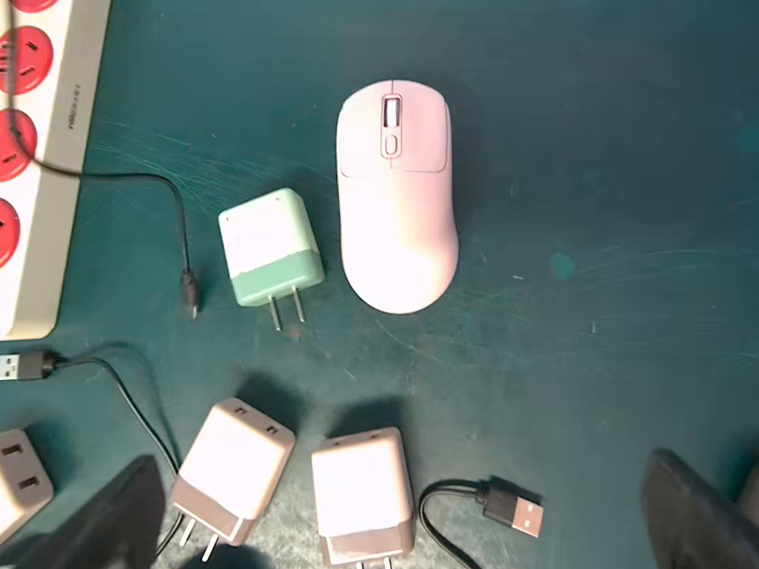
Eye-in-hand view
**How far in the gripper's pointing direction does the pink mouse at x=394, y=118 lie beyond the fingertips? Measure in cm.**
Approx. 17.8 cm.

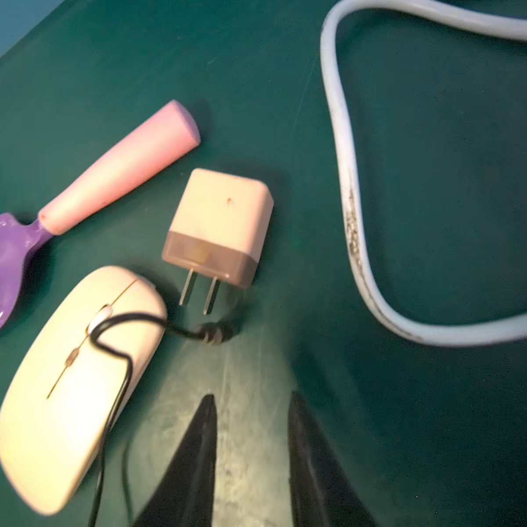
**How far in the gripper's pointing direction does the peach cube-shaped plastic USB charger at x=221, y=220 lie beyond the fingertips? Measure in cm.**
Approx. 6.2 cm.

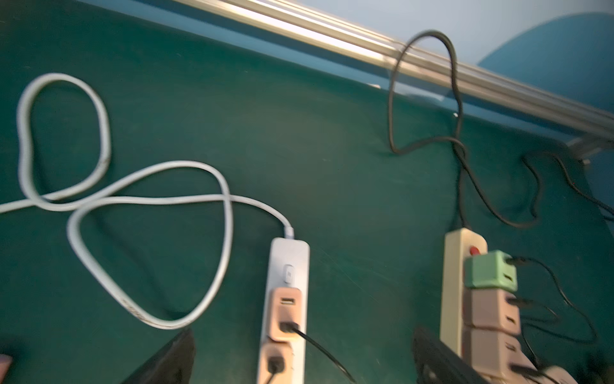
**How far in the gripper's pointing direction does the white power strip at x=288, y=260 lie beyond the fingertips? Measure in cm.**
Approx. 12.6 cm.

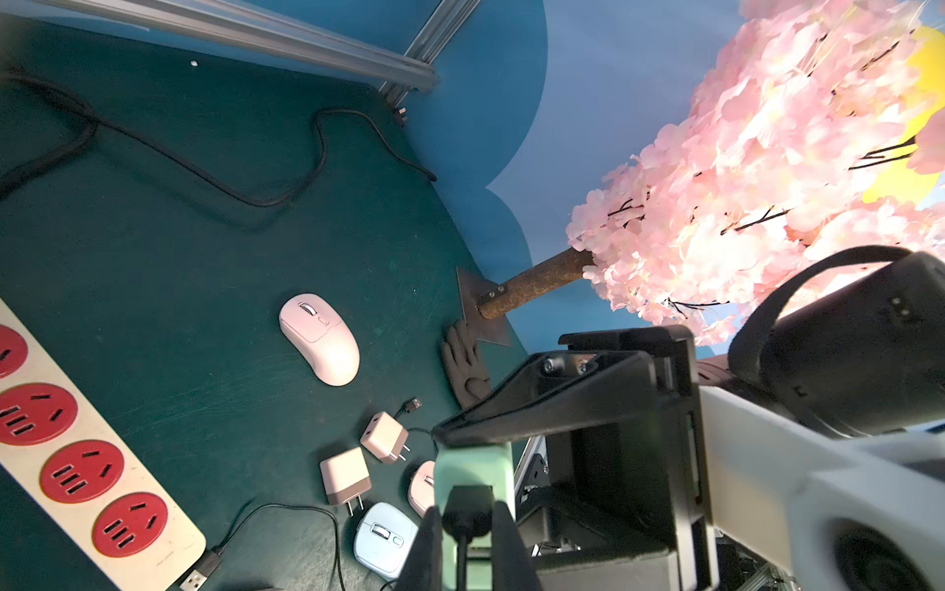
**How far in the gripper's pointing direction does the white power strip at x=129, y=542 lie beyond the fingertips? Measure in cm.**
Approx. 7.0 cm.

